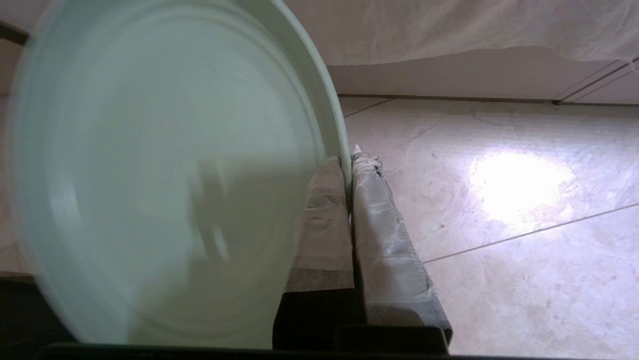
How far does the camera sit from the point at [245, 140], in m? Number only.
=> 0.162
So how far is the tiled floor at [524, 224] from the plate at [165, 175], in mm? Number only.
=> 612
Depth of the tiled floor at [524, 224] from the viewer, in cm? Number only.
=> 57.8
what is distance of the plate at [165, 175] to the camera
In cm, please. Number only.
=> 17.7
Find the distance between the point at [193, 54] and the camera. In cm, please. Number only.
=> 15.8
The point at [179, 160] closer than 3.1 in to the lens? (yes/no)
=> No
